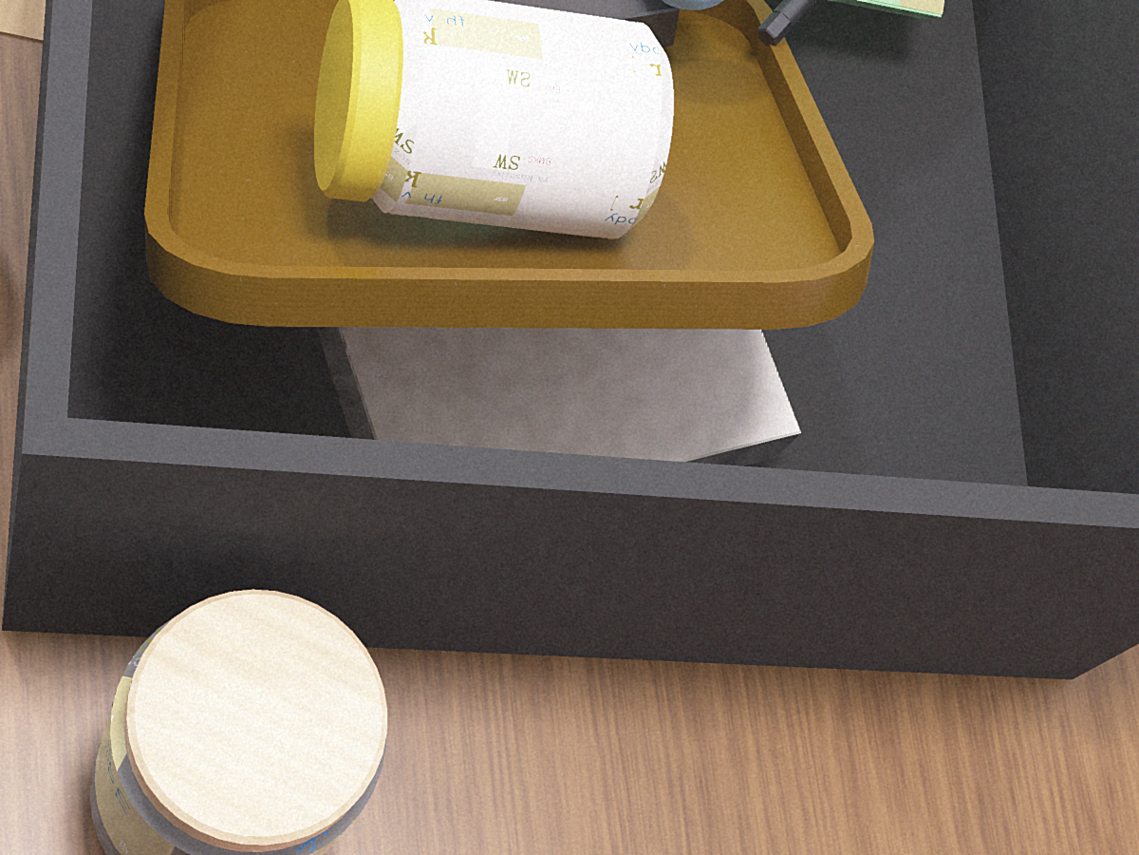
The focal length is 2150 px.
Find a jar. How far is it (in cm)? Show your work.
Position in the image: (493, 114)
Endpoints: (317, 93), (671, 133)
Span in the image = sqrt((671 - 317)^2 + (133 - 93)^2) = 356 px
Real span: about 11.2 cm
Distance from the camera = focal length * real span / span in the image = 2150 * 11.2 / 356 = 67.6 cm
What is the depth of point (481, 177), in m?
0.642
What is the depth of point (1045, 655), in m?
0.794
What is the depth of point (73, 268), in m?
0.595
